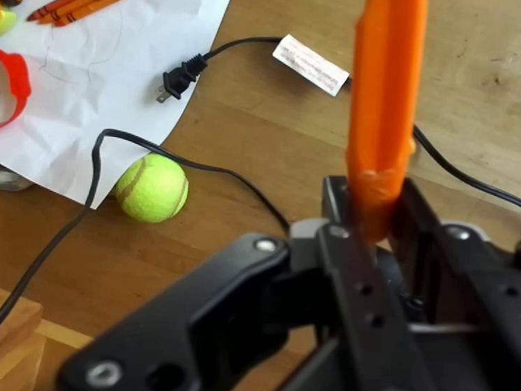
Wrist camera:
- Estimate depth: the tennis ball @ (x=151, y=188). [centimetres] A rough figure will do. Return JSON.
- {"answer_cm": 44}
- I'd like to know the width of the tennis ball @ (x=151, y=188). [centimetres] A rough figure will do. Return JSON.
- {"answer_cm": 6}
